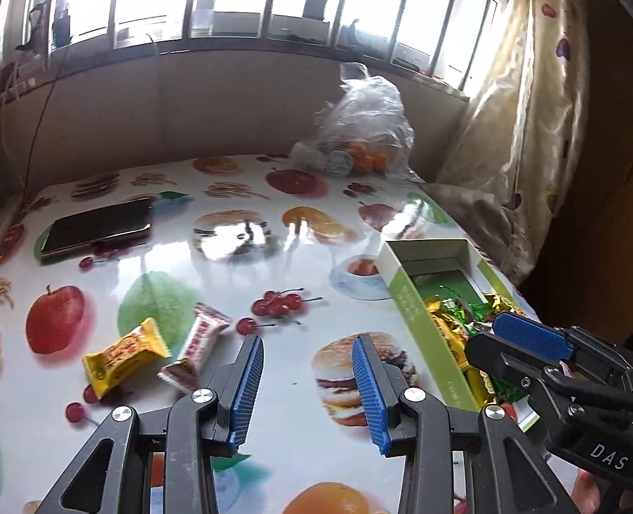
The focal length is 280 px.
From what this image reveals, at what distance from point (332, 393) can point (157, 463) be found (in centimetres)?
14.6

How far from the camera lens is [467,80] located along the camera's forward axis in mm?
587

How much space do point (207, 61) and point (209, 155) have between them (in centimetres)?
18.2

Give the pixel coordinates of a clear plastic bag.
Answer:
[361, 128]

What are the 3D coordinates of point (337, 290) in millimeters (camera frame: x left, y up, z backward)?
(-22, -35, -281)

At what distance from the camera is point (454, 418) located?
6.3 cm

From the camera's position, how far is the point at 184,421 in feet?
0.199

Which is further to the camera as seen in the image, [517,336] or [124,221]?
[124,221]

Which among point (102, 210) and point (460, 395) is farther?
point (102, 210)

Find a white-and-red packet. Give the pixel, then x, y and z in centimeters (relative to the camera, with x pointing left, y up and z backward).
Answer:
[199,344], at (8.8, -6.5, -18.8)

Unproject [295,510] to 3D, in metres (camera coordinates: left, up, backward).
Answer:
(0.012, -0.169, -0.127)

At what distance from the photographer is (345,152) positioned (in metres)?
0.455

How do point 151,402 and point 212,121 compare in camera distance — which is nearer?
point 151,402

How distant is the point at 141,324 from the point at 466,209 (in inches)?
27.56

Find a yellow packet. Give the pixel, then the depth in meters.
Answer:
[125, 357], 0.160 meters

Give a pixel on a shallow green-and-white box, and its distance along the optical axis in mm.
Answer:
[415, 304], 250 mm

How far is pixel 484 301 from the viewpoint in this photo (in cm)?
31.1

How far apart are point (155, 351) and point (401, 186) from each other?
0.480 m

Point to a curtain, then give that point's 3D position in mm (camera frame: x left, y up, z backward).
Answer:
[519, 119], at (-521, 358, -502)

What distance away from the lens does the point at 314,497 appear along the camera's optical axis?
136 mm

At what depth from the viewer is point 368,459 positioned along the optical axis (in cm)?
16.3

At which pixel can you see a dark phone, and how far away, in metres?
[97, 229], 0.260 metres

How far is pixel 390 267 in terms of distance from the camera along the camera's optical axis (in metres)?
0.289
